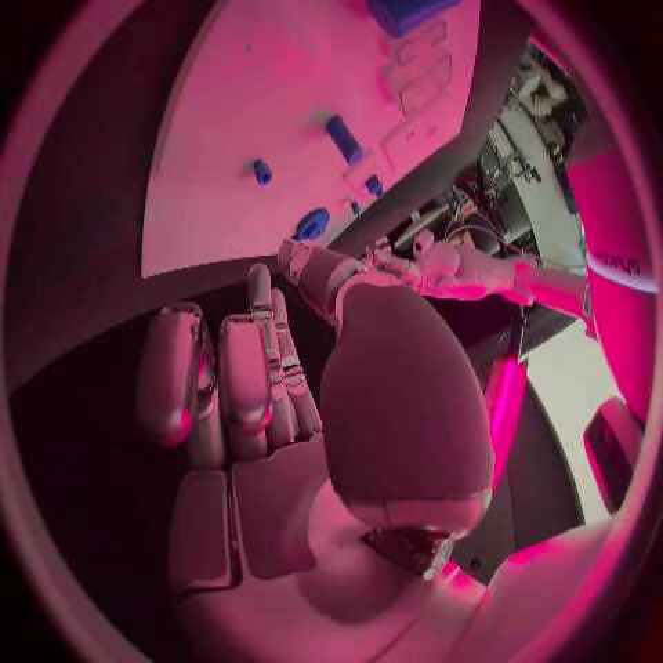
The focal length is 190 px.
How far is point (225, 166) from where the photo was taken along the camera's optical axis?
11.6 cm

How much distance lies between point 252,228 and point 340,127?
0.150m

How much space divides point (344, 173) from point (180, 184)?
8.05 inches

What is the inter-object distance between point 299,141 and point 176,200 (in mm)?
116

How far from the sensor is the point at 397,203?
45.9 cm

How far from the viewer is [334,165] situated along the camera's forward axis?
0.652ft

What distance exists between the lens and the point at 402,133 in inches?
7.35

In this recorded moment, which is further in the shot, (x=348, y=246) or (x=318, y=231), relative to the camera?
(x=348, y=246)

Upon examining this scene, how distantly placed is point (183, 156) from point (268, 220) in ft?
0.487

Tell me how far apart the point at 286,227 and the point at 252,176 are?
12.8 cm

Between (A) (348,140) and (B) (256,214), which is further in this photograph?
(B) (256,214)

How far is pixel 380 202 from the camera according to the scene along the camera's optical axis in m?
0.393

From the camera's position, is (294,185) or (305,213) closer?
(294,185)

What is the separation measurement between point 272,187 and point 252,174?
3.7 centimetres

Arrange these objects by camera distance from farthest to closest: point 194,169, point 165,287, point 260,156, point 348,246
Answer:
point 348,246, point 165,287, point 260,156, point 194,169

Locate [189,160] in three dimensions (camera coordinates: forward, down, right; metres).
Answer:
(0.090, -0.096, -0.097)

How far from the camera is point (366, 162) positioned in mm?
222

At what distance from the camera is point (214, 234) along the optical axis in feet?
0.597

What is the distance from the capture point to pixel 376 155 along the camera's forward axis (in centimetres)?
21.7

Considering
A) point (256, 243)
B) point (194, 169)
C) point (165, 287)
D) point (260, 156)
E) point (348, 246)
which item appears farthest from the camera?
point (348, 246)

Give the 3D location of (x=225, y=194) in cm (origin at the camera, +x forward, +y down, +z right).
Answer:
(14.2, -10.2, -9.5)

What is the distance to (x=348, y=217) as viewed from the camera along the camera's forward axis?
375mm

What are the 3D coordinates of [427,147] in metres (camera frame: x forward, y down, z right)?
(0.247, -0.266, 0.182)
